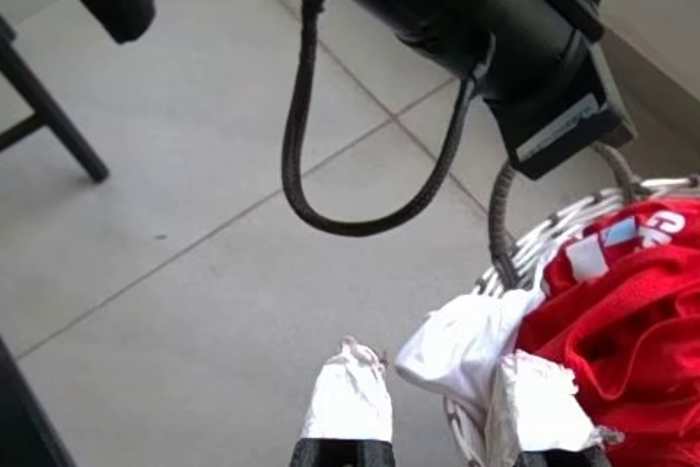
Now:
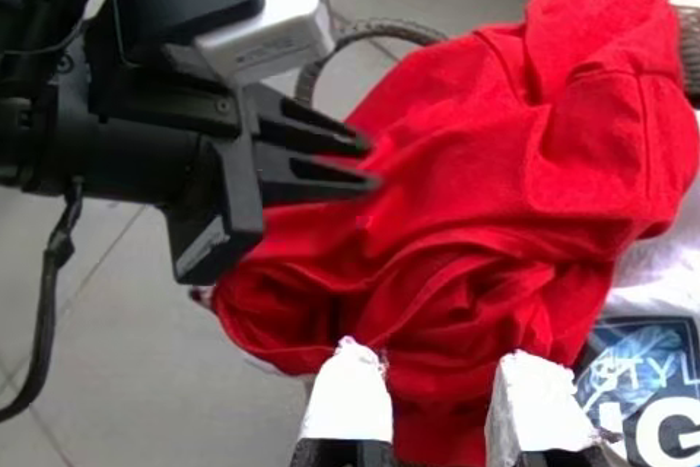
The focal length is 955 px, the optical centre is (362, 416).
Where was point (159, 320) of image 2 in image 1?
[182, 349]
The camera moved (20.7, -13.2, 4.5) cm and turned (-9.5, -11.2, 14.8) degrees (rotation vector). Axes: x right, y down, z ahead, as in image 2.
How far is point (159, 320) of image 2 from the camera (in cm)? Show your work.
In image 1: (182, 349)
Lens distortion: small
Corrected for the turn = (182, 349) rotated by (9.5, 11.2, -14.8) degrees = (336, 216)
Shift in x = 336 - 159 = 177 px
Pixels from centre = 336 - 362 = -26 px
Depth = (focal length · move right - pixels from centre · move ahead) / shift = (955 · 20.7 - (-26) · 4.5) / 177 = (19768.5 - (-117)) / 177 = 19885.5 / 177 = 112.3 cm
